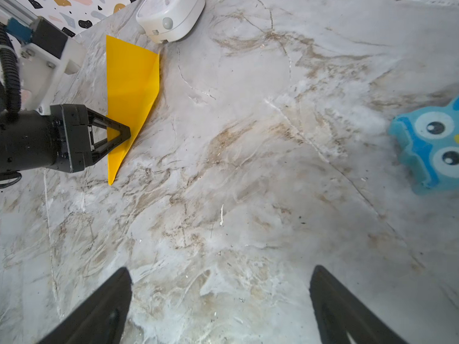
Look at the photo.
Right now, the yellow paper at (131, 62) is 297 millimeters from the gripper tips.
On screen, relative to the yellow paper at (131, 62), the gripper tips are lower.
